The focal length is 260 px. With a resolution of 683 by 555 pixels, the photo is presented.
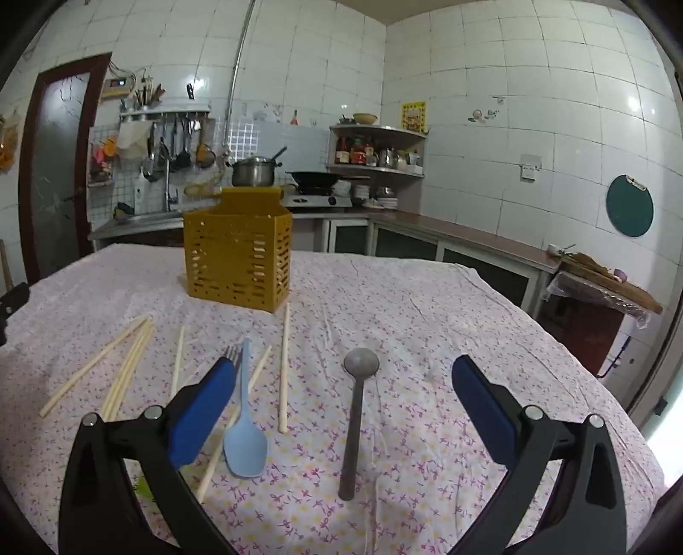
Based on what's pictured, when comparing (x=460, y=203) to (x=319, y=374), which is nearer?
(x=319, y=374)

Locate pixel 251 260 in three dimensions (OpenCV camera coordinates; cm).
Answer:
(-12.1, -2.7, 33.5)

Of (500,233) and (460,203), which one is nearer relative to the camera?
(500,233)

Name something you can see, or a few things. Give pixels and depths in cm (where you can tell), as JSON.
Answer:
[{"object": "light blue spoon", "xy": [246, 423], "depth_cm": 17.4}, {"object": "yellow slotted utensil holder", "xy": [239, 261], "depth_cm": 33.8}, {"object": "corner shelf", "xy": [376, 150], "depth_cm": 190.5}, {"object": "grey metal spoon", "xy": [357, 410], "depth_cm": 20.4}, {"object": "side counter", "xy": [491, 243], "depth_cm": 109.6}, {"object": "fork", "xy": [231, 354]}]

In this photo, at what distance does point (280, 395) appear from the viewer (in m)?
0.213

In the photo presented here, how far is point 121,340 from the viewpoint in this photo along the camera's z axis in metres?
0.233

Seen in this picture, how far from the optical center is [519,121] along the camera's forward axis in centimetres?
115.4

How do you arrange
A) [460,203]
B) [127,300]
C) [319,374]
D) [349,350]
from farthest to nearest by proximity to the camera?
[460,203] > [127,300] > [349,350] > [319,374]

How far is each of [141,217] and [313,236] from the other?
979mm

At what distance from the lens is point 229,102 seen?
1.304 m

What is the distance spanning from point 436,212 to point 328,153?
3.143 feet

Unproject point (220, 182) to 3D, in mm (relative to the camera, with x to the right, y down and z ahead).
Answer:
(-791, -639, 1489)

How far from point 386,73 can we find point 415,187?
122.1 cm

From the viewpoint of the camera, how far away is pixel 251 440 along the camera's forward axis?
15.8 cm

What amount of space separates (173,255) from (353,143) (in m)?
1.732

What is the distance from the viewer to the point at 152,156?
95.8 centimetres

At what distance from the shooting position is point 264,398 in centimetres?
20.9

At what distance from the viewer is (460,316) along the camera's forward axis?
1.246 ft
